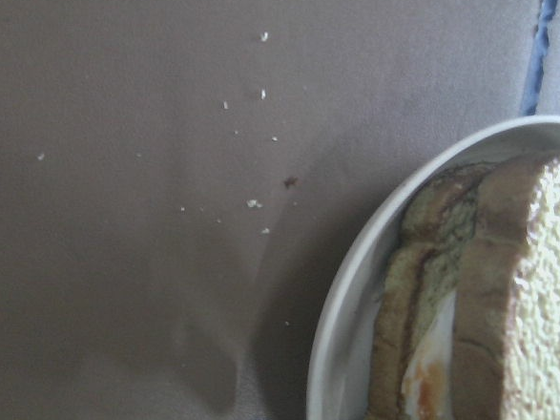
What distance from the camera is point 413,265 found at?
16.1cm

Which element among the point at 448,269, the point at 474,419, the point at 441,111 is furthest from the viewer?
the point at 441,111

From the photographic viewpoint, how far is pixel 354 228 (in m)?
0.176

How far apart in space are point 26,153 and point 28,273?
3.6cm

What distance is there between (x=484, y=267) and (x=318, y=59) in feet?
0.298

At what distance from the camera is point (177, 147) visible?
14.6cm

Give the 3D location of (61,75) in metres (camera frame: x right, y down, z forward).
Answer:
(-0.065, -0.040, 0.131)

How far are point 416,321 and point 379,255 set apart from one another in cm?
2.7

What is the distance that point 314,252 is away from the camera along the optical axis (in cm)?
17.0

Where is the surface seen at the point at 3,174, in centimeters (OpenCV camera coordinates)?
(-8.1, -1.0, 12.8)

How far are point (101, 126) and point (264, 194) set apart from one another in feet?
0.192

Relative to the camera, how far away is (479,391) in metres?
0.132

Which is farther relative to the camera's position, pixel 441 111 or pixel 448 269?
pixel 441 111

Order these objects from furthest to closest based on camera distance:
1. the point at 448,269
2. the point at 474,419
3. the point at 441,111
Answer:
the point at 441,111 > the point at 448,269 > the point at 474,419

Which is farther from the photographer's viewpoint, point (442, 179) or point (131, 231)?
point (442, 179)

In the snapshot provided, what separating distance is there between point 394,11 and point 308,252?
98 mm

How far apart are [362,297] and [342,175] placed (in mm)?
47

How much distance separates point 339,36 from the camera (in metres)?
0.164

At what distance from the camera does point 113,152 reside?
0.138 metres

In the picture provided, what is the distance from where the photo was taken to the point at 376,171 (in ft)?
0.580

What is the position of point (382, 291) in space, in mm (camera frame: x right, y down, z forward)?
(39, 31, 170)

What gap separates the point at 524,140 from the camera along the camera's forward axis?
0.172m
